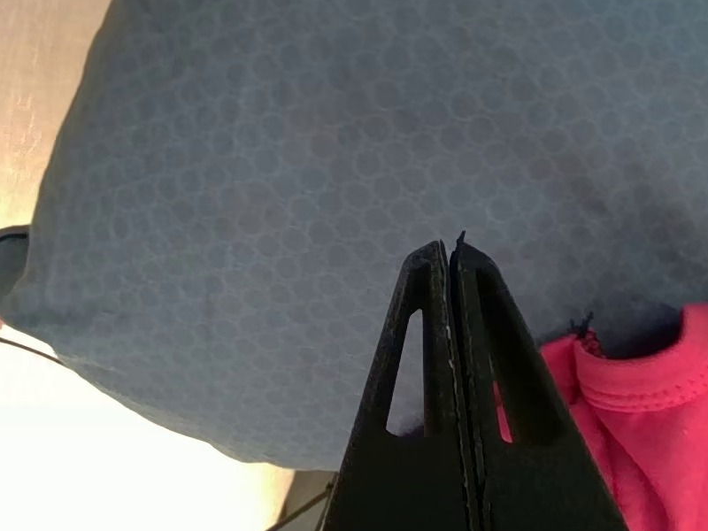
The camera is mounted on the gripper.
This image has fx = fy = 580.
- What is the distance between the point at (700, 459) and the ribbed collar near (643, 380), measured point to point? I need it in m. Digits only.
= 0.024
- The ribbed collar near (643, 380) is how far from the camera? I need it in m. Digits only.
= 0.135
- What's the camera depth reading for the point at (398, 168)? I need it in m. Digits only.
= 0.142
